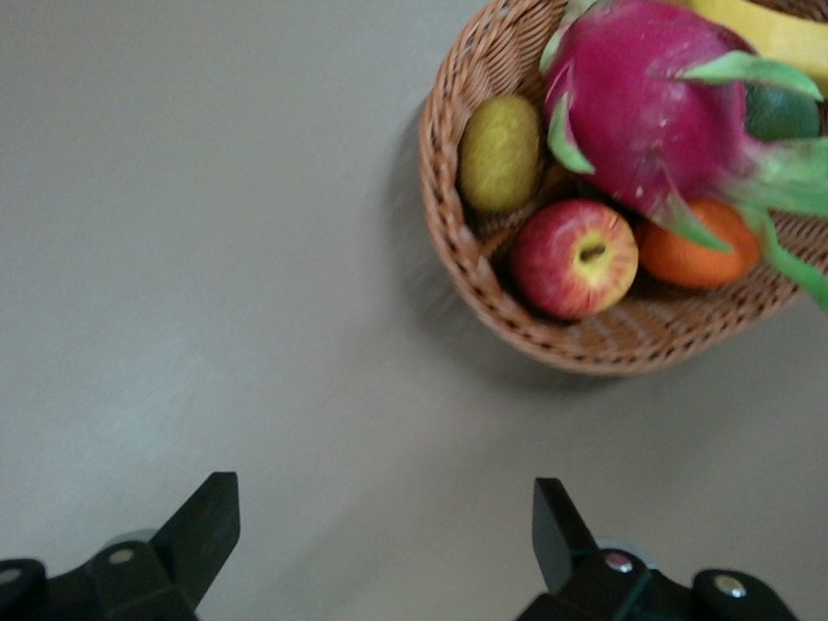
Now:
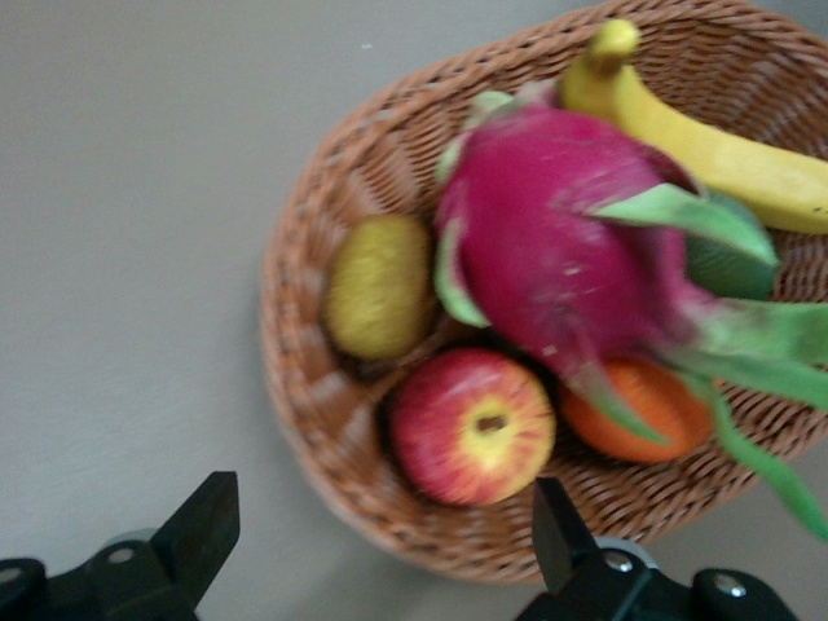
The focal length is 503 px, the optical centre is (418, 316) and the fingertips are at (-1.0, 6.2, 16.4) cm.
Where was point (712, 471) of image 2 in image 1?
[757, 295]
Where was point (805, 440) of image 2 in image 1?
out of view
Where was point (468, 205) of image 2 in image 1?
[576, 79]
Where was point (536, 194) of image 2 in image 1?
[634, 64]
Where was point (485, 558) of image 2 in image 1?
[586, 354]
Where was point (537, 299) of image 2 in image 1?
[634, 148]
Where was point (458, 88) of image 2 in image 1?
out of view
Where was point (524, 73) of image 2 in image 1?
out of view
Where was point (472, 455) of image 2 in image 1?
[581, 274]
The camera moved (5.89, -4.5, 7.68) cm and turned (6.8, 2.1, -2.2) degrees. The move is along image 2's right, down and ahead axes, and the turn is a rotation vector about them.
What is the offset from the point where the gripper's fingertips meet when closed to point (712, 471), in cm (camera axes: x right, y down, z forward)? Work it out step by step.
In image 1: (757, 295)
Lens distortion: small
With the camera's turn undone = (757, 295) rotated by (-6.8, -2.1, 2.2) degrees = (731, 367)
Parallax in y = 367 − 471 = -104 px
Pixels from centre = 367 − 316 = 51 px
Depth = (focal length × move down − pixels from centre × move ahead) / parallax = (503 × (-4.5) − 51 × 7.68) / (-104) = (-2263.5 − 391.68) / (-104) = -2655.18 / (-104) = 25.5 cm
Right of the camera ≈ 15.1 cm
Down from the camera ≈ 8.0 cm
From the fingertips = (right, down, depth) − fingertips = (15.1, 8.0, 25.5) − (-1.0, 6.2, 16.4) = (16.1, 1.8, 9.1) cm
Is that point where the fingertips would close? no
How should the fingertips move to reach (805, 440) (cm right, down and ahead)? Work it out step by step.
In image 1: out of view, so can't triangulate
Depth by eye ≈ 25.0 cm
Right of the camera ≈ 19.5 cm
Down from the camera ≈ 6.3 cm
From the fingertips = (right, down, depth) − fingertips = (19.5, 6.3, 25.0) − (-1.0, 6.2, 16.4) = (20.5, 0.1, 8.6) cm
Is that point where the fingertips would close? no
